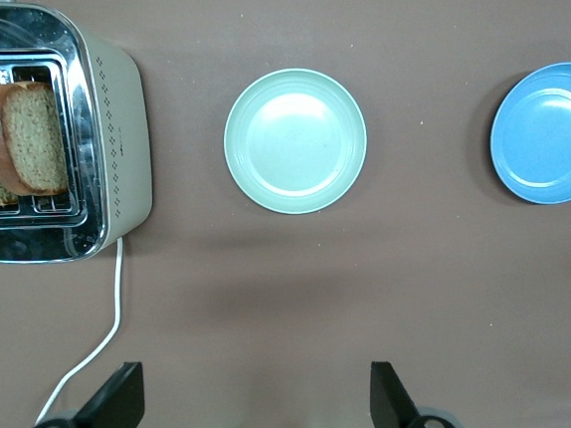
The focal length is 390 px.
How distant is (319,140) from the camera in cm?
56.0

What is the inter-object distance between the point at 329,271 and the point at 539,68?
42.5 cm

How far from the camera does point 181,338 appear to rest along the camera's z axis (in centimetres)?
61.7

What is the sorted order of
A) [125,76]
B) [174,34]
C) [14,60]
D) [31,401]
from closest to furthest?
[14,60]
[125,76]
[174,34]
[31,401]

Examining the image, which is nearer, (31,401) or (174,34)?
(174,34)

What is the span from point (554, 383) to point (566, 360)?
0.05 meters

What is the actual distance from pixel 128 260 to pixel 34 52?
0.32 m

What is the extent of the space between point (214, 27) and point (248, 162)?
18.9cm

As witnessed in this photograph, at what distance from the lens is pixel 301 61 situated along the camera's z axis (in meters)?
0.55

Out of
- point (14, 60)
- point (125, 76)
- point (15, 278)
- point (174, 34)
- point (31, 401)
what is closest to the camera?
point (14, 60)

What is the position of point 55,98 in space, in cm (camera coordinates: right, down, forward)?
(-22.0, -11.1, 36.7)

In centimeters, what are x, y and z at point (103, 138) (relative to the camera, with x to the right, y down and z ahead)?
(-18.5, -7.6, 39.2)

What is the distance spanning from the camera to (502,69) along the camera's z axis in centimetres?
55.8

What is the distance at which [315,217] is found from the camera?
58.9 centimetres

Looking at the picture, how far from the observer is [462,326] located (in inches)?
25.01

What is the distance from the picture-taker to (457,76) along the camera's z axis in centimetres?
55.8

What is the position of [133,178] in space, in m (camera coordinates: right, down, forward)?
(-0.187, -0.043, 0.474)

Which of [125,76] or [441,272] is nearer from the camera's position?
[125,76]

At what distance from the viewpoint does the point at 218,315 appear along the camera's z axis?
24.09 inches

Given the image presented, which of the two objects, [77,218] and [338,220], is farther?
[338,220]

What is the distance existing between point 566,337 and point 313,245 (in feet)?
1.53

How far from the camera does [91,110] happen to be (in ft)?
1.23

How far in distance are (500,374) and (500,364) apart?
0.77 inches
